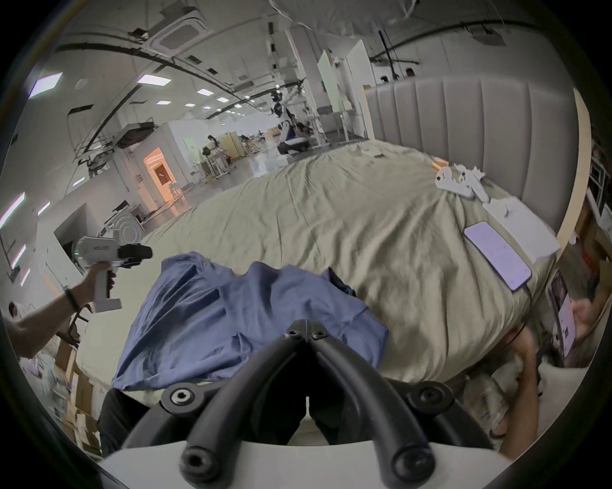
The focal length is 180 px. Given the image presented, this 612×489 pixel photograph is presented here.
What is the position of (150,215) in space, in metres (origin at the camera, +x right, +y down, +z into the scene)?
(-6.109, -1.150, 5.294)

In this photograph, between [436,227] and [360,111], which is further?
[360,111]

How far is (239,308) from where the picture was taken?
26.3 cm

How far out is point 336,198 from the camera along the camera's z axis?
51.4cm

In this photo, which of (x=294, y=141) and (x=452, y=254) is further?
(x=294, y=141)

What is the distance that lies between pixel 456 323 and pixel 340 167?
0.700 m

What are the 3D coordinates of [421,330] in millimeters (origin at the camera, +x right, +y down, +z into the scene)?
(148, 111, 185)

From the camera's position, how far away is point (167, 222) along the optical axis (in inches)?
42.65

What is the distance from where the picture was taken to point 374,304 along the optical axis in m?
0.240

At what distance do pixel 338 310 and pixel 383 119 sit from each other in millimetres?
1040

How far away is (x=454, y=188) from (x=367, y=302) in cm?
39.9

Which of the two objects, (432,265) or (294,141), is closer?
(432,265)

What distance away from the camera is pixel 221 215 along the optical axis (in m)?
0.715

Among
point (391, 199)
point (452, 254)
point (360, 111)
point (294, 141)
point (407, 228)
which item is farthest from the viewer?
point (294, 141)

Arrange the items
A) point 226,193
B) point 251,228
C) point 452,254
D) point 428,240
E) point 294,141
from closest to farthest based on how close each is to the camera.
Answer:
point 452,254
point 428,240
point 251,228
point 226,193
point 294,141

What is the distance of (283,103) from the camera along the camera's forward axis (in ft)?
10.130

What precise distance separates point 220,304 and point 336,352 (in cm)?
31.6

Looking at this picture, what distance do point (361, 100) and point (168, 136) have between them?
679.9 cm

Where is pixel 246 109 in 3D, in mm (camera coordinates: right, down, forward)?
(-2405, -5440, 5656)

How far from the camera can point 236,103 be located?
5.446 metres

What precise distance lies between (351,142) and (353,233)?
374.2 cm

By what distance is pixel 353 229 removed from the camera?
38.2 centimetres

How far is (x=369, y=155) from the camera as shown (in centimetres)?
74.3
